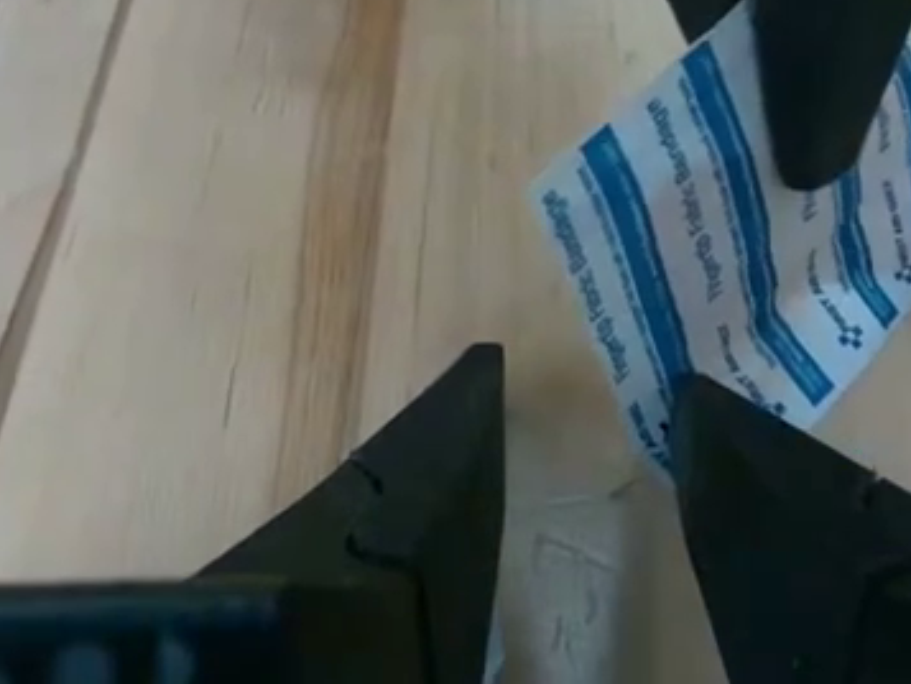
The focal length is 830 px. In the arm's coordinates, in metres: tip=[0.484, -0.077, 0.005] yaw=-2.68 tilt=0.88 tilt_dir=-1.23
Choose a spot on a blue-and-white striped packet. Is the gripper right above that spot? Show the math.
Blue-and-white striped packet: pixel (713, 243)
Spot straight below the gripper: (589, 406)
Error right in the image ≈ 0.009 m
Error up in the image ≈ 0.012 m
Image right, in the arm's axes = (cos(yaw), sin(yaw)) = (cos(-2.68), sin(-2.68)) = (-0.895, -0.445)
Image up, in the arm's axes = (-sin(yaw), cos(yaw)) = (0.445, -0.895)
Move = error right · image right + error up · image up = 0.009 · (-0.895, -0.445) + 0.012 · (0.445, -0.895) = (-0.003, -0.015) m
Goal = tip + move = (0.484, -0.077) + (-0.003, -0.015) = (0.481, -0.092) m
Length of the move = √((-0.003)² + (-0.015)²) = 0.015 m
Lined up (within 0.02 m)? 0.015 < 0.02, so yes
